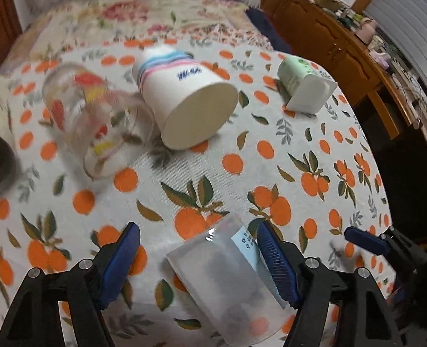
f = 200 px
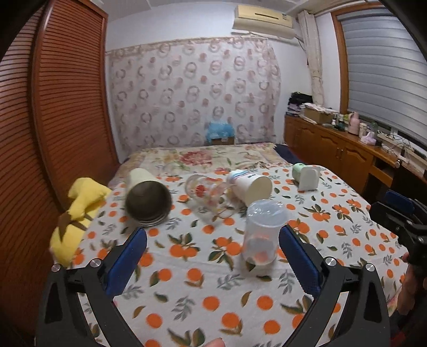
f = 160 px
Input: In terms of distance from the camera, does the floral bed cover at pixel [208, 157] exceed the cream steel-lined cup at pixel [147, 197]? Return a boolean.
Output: True
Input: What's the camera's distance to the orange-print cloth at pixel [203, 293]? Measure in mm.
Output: Roughly 176 millimeters
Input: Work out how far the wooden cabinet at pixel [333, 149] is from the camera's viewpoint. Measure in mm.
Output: Roughly 1284 millimeters
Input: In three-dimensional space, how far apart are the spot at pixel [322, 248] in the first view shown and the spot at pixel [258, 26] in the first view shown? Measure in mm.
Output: Roughly 1172 millimeters
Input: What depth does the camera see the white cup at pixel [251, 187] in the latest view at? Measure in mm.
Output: Roughly 295 millimeters
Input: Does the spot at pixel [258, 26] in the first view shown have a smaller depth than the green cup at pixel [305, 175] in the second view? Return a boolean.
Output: False
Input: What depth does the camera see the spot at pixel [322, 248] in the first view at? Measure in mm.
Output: Roughly 177 millimeters
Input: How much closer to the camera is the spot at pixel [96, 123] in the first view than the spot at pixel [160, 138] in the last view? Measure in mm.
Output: 2017 millimeters
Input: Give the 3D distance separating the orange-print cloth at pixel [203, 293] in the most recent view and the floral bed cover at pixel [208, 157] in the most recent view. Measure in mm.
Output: Roughly 1180 millimeters
